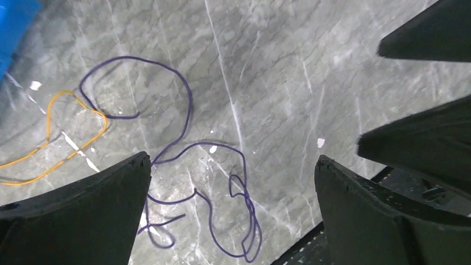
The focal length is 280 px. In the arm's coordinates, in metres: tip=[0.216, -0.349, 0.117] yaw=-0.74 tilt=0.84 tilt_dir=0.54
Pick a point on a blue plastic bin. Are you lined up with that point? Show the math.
Blue plastic bin: at (4, 8)
Going straight down, the gripper lands at: (203, 136)
Offset right in the image ≈ -0.115 m
Offset up in the image ≈ 0.079 m
Image right, in the arm's axes = (cos(yaw), sin(yaw)) = (cos(-0.74), sin(-0.74)) = (0.738, -0.674)
Image up, in the arm's axes = (-sin(yaw), cos(yaw)) = (0.674, 0.738)
Move = offset right × image right + offset up × image up = -0.115 × (0.738, -0.674) + 0.079 × (0.674, 0.738) = (-0.032, 0.136) m
New position = tip + move = (0.216, -0.349) + (-0.032, 0.136) = (0.184, -0.213) m
Distance to move = √((-0.032)² + 0.136²) = 0.140 m
Lined up (within 0.02 m)? 0.140 ≥ 0.02, so no
